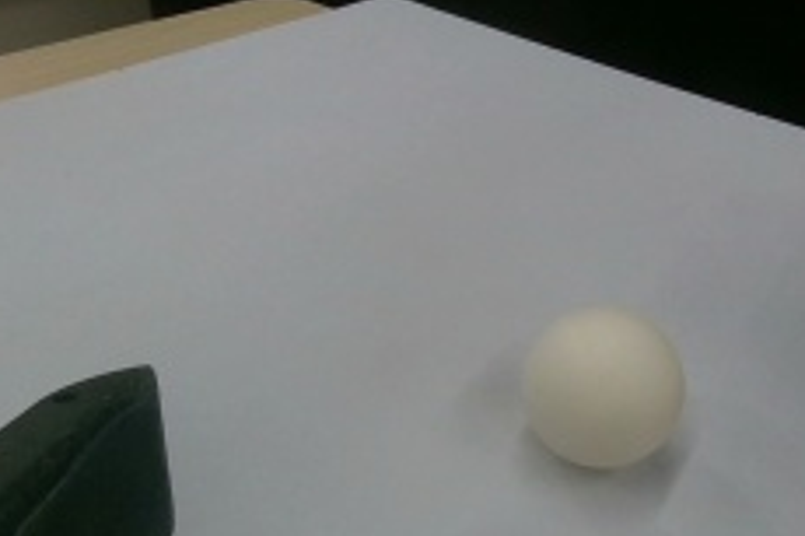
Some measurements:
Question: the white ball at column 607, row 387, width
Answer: 3.8 cm or so.

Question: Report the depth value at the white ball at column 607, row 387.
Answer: Estimated at 17.6 cm.

